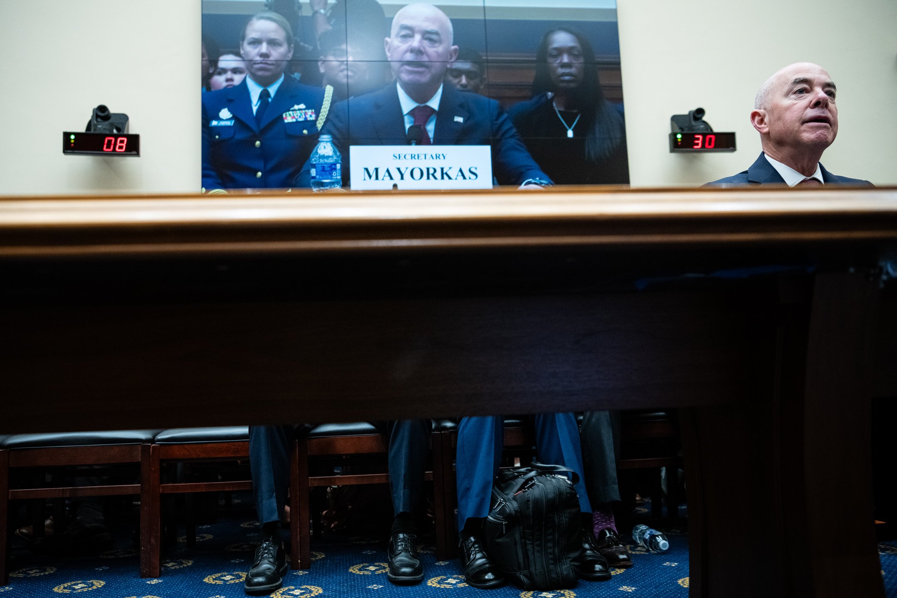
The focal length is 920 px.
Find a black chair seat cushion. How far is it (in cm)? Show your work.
Position in the image: (203, 435)
Opposite edges: (156, 437), (248, 432)
Size in pixels = √((248 - 156)² + (437 - 432)²) = 92 px
True size ≈ 33.6 cm
Distance from the camera = focal length × true size / size in pixels = 920 × 33.6 / 92 = 336.0 cm
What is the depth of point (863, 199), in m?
1.792
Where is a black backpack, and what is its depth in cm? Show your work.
Position in the image: (535, 527)
Opposite edges: (533, 461), (542, 589)
Size in pixels = √((542 - 533)² + (589 - 461)²) = 128 px
True size ≈ 43.2 cm
Distance from the camera = focal length × true size / size in pixels = 920 × 43.2 / 128 = 310.5 cm
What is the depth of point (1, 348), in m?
1.896
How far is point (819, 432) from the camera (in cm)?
189.1
